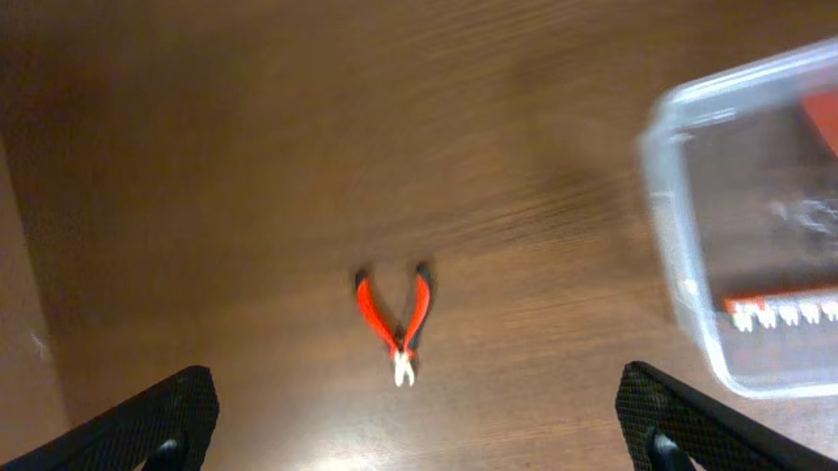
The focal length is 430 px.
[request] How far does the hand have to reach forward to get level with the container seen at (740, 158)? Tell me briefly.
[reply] 24.5 cm along the approach axis.
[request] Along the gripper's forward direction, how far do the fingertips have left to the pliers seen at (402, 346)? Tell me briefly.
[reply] Roughly 23.0 cm.
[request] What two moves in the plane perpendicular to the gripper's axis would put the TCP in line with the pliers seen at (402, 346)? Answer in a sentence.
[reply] Move 1.6 cm to the left and 18.5 cm down.
